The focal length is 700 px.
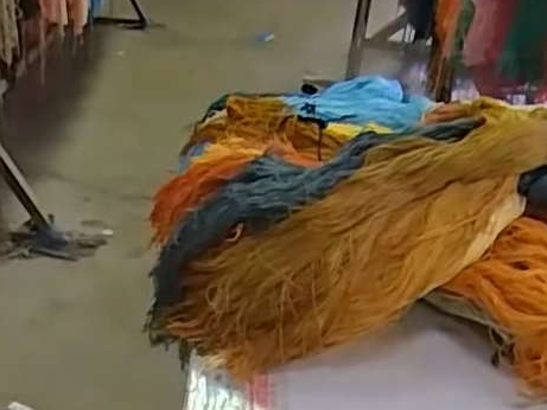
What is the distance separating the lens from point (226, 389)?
56.7cm

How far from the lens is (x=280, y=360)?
1.936 ft

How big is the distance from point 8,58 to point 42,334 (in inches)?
23.08

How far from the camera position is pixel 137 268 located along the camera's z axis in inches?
63.40

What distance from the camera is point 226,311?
1.937 ft

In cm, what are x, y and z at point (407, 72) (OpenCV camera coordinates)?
(55.5, -54.7, 286.3)

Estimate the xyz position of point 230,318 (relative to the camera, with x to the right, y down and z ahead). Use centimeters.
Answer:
(-3.6, 9.5, 59.1)

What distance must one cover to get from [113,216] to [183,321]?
3.991 feet

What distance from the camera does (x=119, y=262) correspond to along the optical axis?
1.640 meters

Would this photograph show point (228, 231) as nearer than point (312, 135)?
Yes

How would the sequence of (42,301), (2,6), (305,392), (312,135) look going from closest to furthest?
(305,392) → (312,135) → (2,6) → (42,301)

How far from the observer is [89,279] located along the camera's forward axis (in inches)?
63.19

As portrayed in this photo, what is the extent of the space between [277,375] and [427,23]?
180.2 centimetres

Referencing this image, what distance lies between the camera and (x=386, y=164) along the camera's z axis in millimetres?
614

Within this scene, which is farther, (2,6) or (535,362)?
(2,6)

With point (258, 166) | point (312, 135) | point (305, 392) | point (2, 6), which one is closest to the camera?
point (305, 392)

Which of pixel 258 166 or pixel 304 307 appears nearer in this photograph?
pixel 304 307

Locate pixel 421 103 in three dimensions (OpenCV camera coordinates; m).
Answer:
(0.207, -0.142, 0.967)

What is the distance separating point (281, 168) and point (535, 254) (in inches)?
9.39

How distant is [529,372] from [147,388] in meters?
0.843

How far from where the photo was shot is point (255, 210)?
616 millimetres

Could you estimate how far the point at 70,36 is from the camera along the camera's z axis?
1.968 m

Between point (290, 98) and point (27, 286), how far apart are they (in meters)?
0.907
